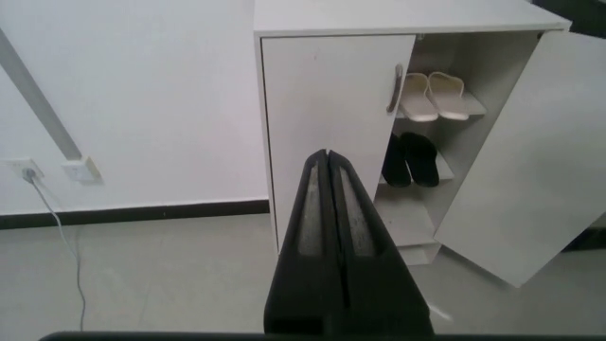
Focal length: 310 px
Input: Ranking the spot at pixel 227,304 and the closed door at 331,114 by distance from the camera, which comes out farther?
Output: The spot at pixel 227,304.
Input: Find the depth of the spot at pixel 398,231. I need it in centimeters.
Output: Roughly 111.6 cm.
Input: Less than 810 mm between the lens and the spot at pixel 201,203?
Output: No.
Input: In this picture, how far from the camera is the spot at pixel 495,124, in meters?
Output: Roughly 0.741 m.
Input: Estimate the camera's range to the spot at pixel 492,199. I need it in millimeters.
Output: Roughly 852 mm.
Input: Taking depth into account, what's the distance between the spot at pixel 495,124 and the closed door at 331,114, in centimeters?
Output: Roughly 41.9 cm.
